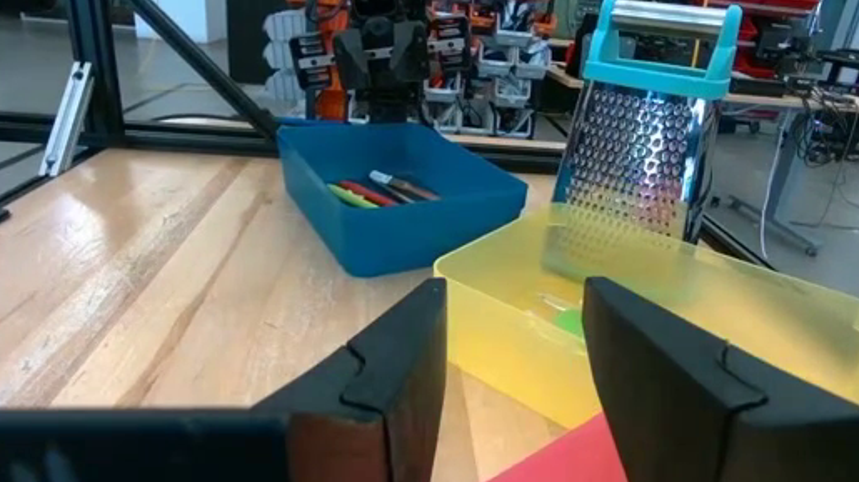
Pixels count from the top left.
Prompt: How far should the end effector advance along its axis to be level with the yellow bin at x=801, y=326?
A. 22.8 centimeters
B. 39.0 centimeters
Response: A. 22.8 centimeters

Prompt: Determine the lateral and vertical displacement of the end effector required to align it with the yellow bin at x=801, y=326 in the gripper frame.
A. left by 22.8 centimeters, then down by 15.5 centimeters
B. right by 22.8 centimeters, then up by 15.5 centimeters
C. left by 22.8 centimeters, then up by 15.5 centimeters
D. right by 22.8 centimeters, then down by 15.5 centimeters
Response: D. right by 22.8 centimeters, then down by 15.5 centimeters

